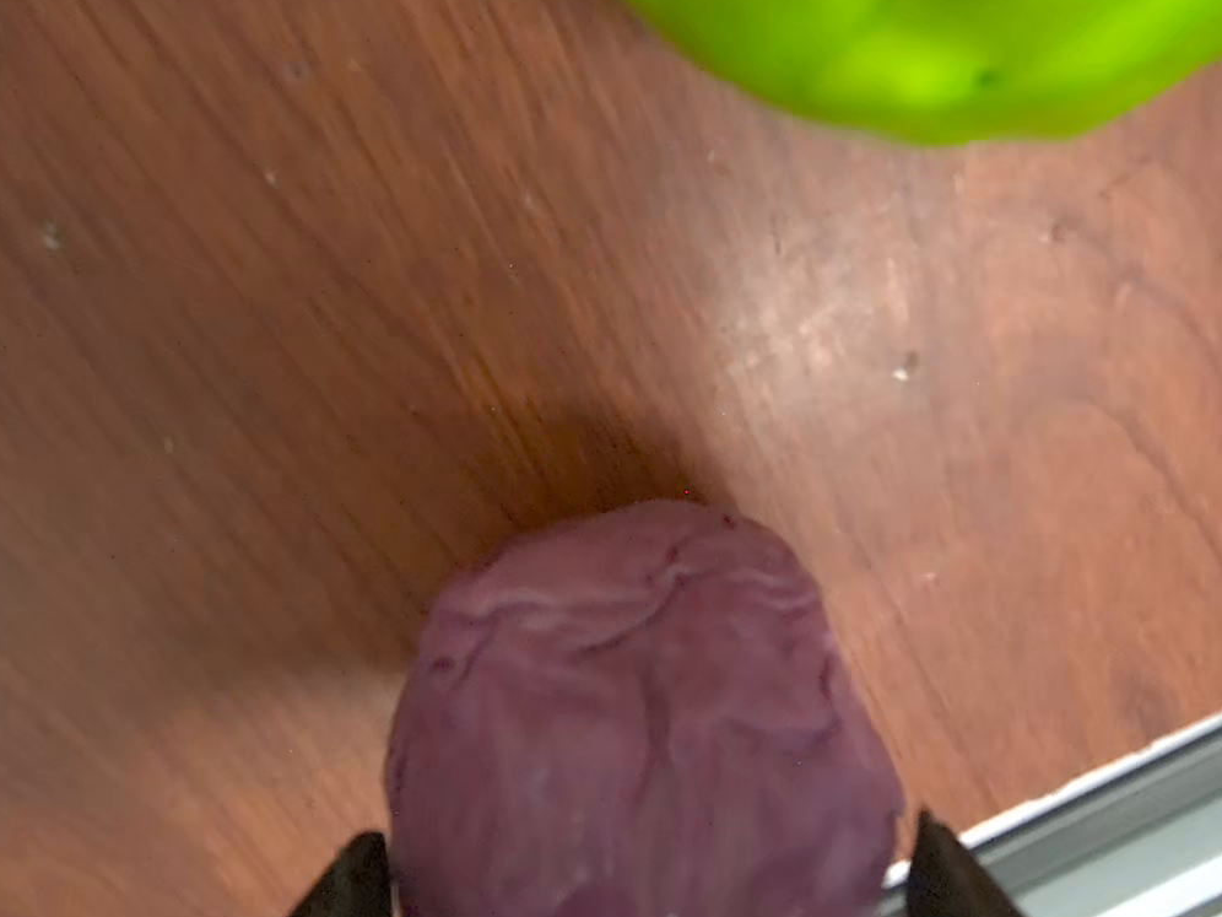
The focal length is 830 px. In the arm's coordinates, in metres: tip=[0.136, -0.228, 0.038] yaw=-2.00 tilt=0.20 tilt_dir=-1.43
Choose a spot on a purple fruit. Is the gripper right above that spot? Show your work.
Purple fruit: at (633, 750)
Spot straight below the gripper: (651, 864)
Offset right in the image: about -0.003 m
Offset up in the image: about 0.024 m
Image right, in the arm's axes = (cos(yaw), sin(yaw)) = (cos(-2.00), sin(-2.00)) = (-0.416, -0.909)
Image up, in the arm's axes = (-sin(yaw), cos(yaw)) = (0.909, -0.416)
Move = offset right * image right + offset up * image up = -0.003 * (-0.416, -0.909) + 0.024 * (0.909, -0.416) = (0.023, -0.007) m
Goal = tip + move = (0.136, -0.228) + (0.023, -0.007) = (0.159, -0.235) m
Length of the move = sqrt(0.023^2 + (-0.007)^2) = 0.024 m
Lined up (within 0.02 m)? 0.024 >= 0.02, so no
